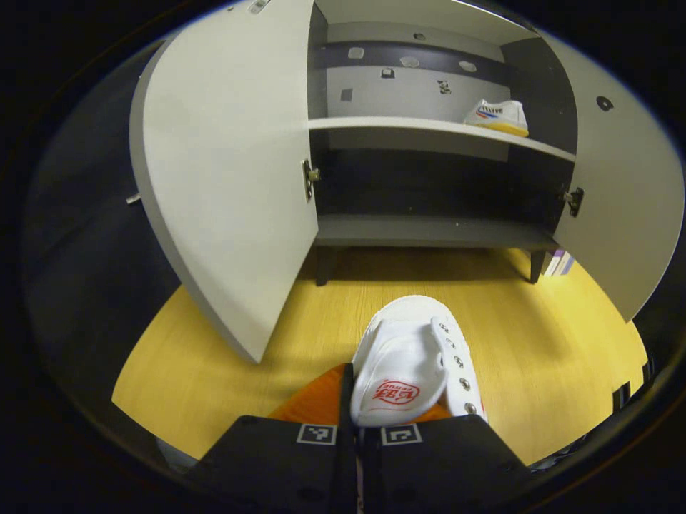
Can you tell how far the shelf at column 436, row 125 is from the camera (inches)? 9.4 in
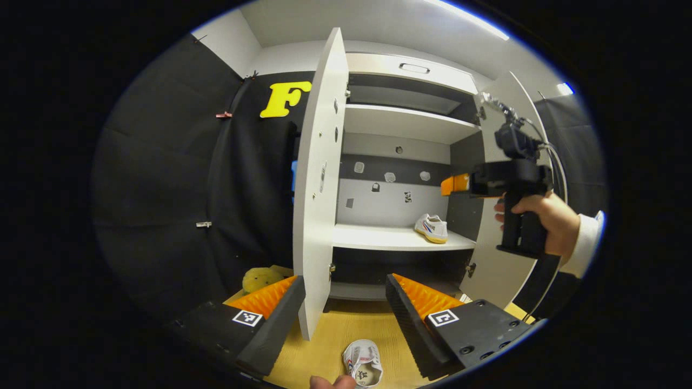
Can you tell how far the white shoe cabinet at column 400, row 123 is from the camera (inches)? 21.6 in
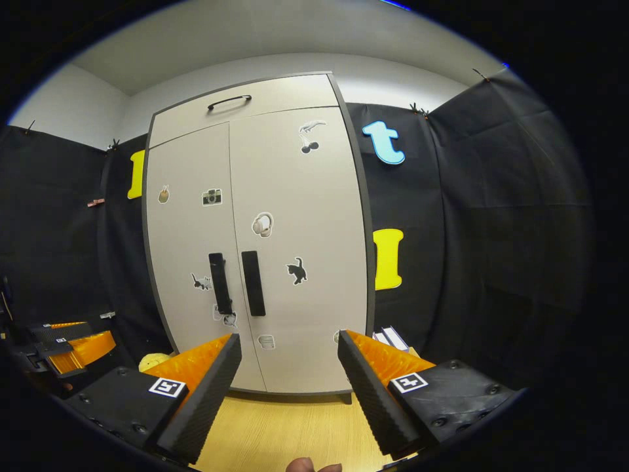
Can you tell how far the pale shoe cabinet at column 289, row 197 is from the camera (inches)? 16.0 in
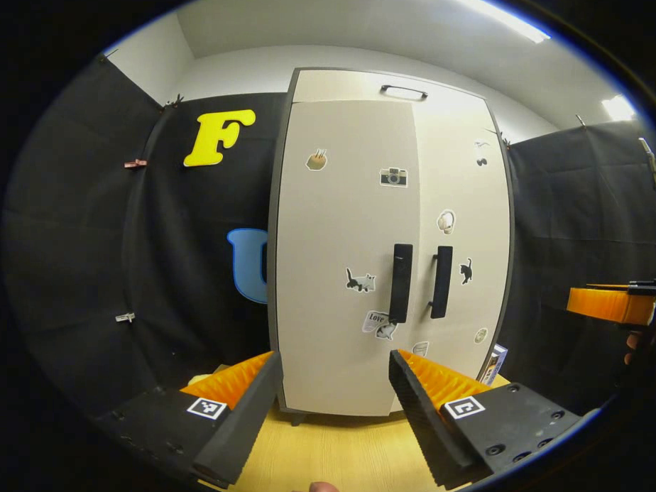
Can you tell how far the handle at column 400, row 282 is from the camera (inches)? 14.4 in
